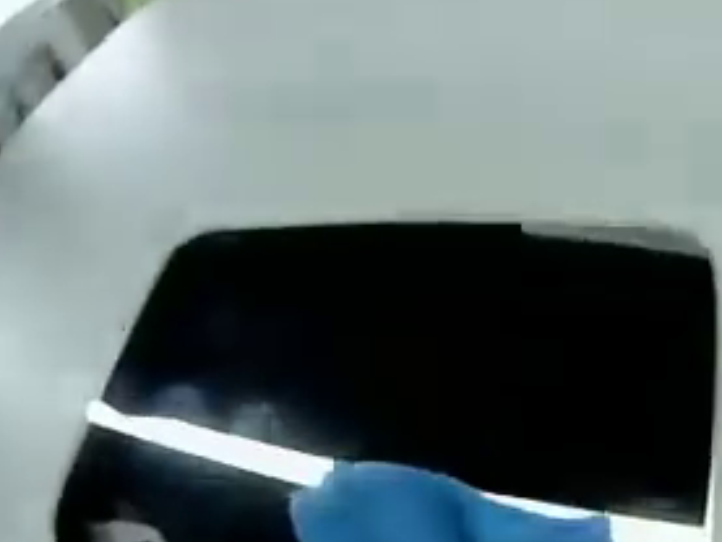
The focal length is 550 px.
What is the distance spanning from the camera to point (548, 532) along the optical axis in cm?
10.1

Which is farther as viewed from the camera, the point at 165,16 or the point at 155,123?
the point at 165,16

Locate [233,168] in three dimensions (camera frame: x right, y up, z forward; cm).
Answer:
(-7.0, 5.8, 29.6)

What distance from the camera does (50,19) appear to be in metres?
3.75

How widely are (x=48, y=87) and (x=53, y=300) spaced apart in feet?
15.26

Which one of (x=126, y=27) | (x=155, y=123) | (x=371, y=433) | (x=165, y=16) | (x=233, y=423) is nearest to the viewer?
(x=371, y=433)

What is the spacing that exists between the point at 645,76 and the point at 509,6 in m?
0.12

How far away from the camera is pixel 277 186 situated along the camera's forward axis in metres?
0.27

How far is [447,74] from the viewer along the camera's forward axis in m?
0.28

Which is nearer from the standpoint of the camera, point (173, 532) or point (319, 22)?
point (173, 532)

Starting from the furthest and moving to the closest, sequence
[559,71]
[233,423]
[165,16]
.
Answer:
[165,16] > [559,71] > [233,423]

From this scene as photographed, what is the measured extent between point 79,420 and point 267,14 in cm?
39.8

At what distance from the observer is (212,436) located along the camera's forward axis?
0.18 m

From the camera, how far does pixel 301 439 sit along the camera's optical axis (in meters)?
0.17

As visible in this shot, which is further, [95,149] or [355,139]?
[95,149]

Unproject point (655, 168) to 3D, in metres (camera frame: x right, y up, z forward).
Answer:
(0.111, 0.045, 0.189)

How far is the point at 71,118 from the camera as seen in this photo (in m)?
0.54

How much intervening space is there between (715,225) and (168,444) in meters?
0.21

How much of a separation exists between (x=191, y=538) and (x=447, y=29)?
0.31 m

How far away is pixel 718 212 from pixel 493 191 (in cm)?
8.6

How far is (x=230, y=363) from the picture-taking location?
0.20 metres

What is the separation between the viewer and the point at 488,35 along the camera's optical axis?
11.76 inches

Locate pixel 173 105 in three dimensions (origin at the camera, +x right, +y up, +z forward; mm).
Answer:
(-148, 135, 406)
